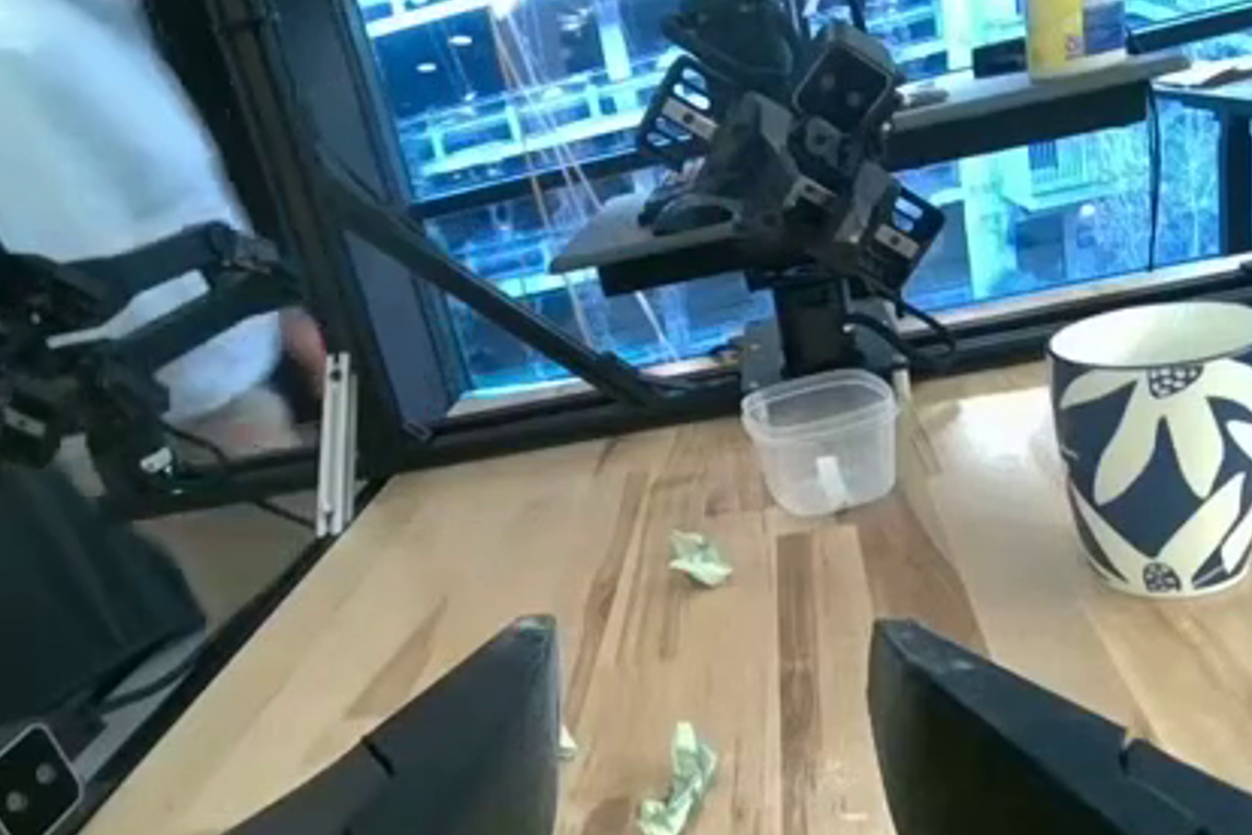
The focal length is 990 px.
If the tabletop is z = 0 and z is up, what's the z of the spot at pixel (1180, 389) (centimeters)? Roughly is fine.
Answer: 9 centimetres
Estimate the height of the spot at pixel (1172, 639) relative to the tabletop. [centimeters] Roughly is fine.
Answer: 0 centimetres
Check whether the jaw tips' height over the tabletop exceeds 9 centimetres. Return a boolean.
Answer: true
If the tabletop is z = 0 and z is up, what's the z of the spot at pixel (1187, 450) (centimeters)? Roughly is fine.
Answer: 7 centimetres
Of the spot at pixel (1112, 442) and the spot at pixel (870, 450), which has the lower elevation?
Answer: the spot at pixel (870, 450)
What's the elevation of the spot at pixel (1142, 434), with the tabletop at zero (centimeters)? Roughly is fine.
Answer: 7 centimetres
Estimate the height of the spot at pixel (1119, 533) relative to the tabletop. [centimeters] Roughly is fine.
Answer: 3 centimetres
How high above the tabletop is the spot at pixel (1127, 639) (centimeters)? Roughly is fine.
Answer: 0 centimetres
